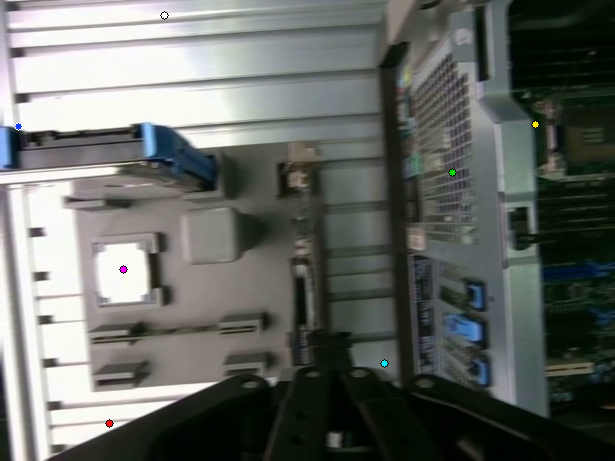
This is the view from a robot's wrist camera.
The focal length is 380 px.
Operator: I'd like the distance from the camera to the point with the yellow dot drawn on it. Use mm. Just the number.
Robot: 320
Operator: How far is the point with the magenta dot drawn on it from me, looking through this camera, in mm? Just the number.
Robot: 318
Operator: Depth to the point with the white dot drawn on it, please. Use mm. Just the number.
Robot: 334
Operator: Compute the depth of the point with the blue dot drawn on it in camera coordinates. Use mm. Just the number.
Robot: 339
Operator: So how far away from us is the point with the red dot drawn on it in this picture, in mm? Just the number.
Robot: 346
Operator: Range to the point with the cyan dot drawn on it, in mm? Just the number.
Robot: 343
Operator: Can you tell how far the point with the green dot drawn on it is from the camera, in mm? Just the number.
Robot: 226
